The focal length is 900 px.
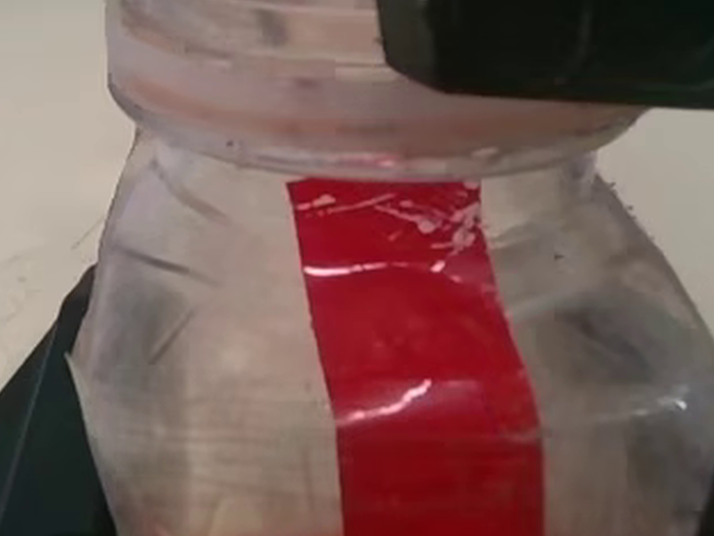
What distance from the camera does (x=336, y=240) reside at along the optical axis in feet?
0.204

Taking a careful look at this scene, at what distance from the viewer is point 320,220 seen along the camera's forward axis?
0.062 metres

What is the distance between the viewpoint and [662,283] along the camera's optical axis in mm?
70

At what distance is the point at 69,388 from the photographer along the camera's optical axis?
68mm

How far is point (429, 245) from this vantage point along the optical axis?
6.2 centimetres

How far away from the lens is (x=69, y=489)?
0.061 metres

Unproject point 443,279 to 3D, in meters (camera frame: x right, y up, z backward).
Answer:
(0.006, -0.001, -0.062)

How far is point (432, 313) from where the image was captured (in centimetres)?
6.1

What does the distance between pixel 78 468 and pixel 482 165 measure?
35 millimetres

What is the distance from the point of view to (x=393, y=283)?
0.062 meters

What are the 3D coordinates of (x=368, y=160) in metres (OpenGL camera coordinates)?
(0.001, 0.007, -0.060)

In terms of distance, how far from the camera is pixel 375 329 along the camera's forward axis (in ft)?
0.200

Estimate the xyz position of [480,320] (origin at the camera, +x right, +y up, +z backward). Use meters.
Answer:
(0.008, -0.003, -0.062)
